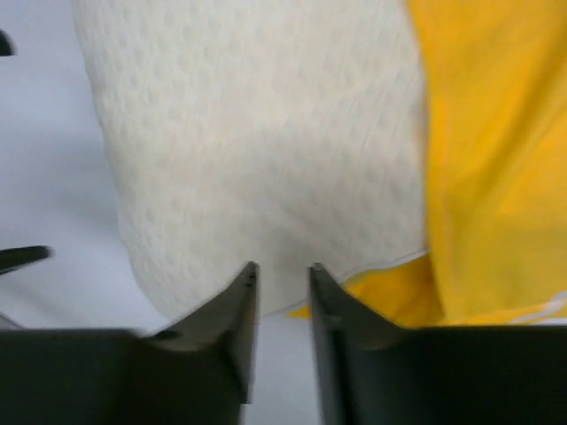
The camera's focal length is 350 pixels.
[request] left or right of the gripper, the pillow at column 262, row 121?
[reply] left
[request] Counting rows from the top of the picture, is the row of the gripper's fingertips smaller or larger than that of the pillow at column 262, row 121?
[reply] larger
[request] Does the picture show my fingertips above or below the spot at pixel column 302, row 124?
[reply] below
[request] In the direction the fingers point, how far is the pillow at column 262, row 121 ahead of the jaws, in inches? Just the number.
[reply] 3.6
